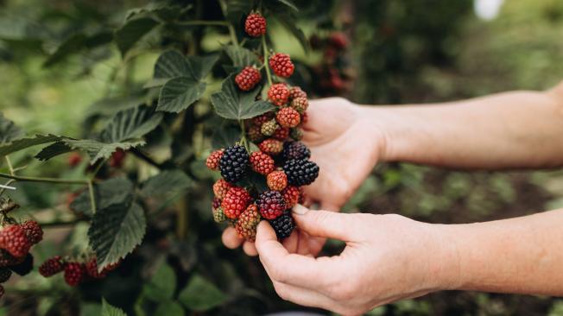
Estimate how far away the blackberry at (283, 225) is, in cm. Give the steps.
Edge pixels: (273, 230), (293, 219)
Physical size ≈ 1.6 cm
Size in pixels = √((293 − 273)² + (230 − 219)²) = 23 px
Focal length ≈ 510 px
Depth = focal length × physical size / size in pixels = 510 × 1.6 / 23 = 35.5 cm
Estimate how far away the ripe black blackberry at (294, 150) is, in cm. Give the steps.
Edge pixels: (282, 153), (310, 152)
Physical size ≈ 2.1 cm
Size in pixels = √((310 − 282)² + (153 − 152)²) = 28 px
Depth = focal length × physical size / size in pixels = 510 × 2.1 / 28 = 38.2 cm
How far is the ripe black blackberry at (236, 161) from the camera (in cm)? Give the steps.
Edge pixels: (234, 144), (234, 183)
Physical size ≈ 2.6 cm
Size in pixels = 183 − 144 = 39 px
Depth = focal length × physical size / size in pixels = 510 × 2.6 / 39 = 34.0 cm
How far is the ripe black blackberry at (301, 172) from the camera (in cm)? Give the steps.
Edge pixels: (282, 168), (319, 168)
Physical size ≈ 2.6 cm
Size in pixels = 319 − 282 = 37 px
Depth = focal length × physical size / size in pixels = 510 × 2.6 / 37 = 35.8 cm
